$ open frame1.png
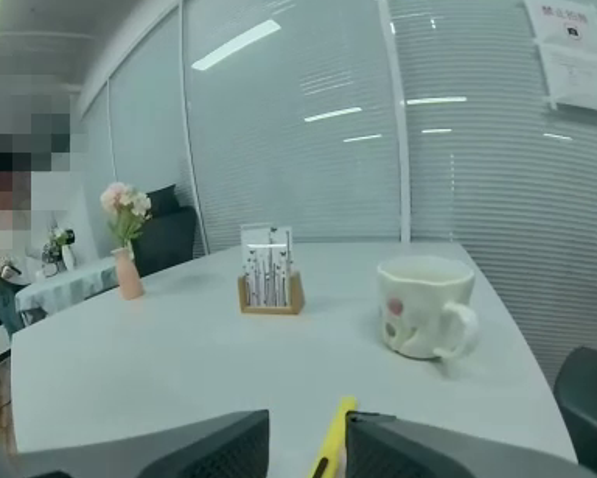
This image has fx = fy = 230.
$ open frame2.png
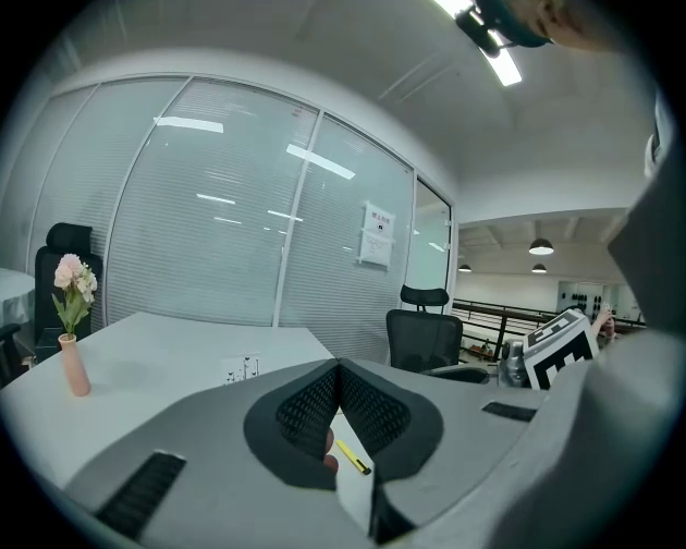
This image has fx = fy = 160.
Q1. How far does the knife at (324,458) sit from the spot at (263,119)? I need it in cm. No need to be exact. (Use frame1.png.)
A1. 119

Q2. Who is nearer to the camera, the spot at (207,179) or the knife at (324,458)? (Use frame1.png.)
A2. knife at (324,458)

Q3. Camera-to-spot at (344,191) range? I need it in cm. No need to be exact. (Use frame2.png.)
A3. 115

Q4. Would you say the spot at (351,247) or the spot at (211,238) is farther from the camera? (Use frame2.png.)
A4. spot at (351,247)

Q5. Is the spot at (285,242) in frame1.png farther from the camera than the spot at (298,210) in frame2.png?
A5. no

